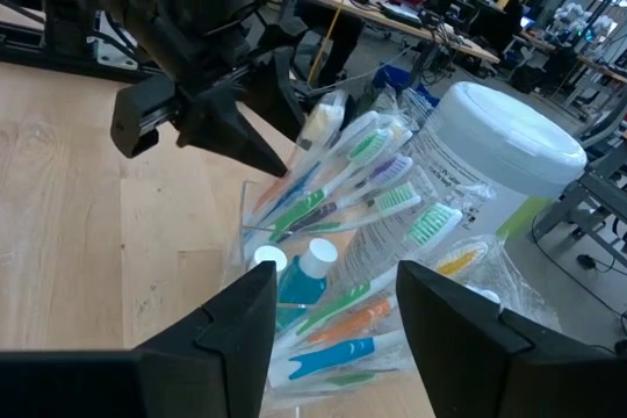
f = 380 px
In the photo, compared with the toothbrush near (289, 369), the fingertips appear higher.
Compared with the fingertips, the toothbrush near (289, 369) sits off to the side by 17 mm to the left.
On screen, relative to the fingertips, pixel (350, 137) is higher.
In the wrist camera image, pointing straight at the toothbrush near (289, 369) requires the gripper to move down.
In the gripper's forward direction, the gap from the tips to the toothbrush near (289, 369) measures 70 mm.
